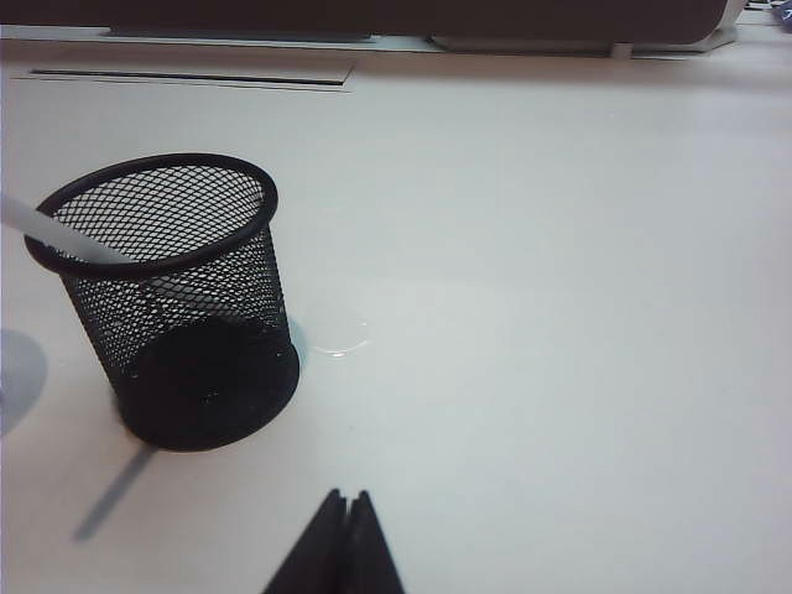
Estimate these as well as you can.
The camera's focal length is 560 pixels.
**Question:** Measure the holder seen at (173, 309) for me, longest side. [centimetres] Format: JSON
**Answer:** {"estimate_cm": 13.0}

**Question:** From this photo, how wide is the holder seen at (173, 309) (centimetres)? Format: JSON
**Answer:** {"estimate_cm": 7.7}

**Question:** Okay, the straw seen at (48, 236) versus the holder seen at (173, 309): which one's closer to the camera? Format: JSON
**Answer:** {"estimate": "straw"}

